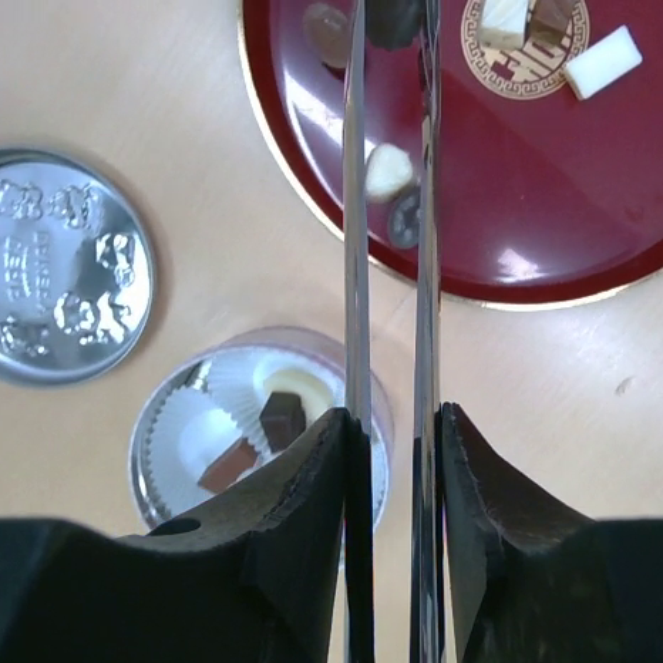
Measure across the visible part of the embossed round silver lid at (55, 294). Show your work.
Physical size: about 13.5 cm
Edge pixels: (55, 155), (55, 384)
Apparent size = 384 - 155 = 229 px
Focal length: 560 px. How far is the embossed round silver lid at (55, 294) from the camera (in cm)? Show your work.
Depth = focal length * physical size / apparent size = 560 * 13.5 / 229 = 33.0 cm
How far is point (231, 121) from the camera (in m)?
0.316
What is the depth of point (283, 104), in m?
0.308
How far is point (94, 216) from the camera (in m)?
0.323
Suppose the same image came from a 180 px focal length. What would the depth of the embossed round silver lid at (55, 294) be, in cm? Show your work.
Depth = focal length * physical size / apparent size = 180 * 13.5 / 229 = 10.6 cm
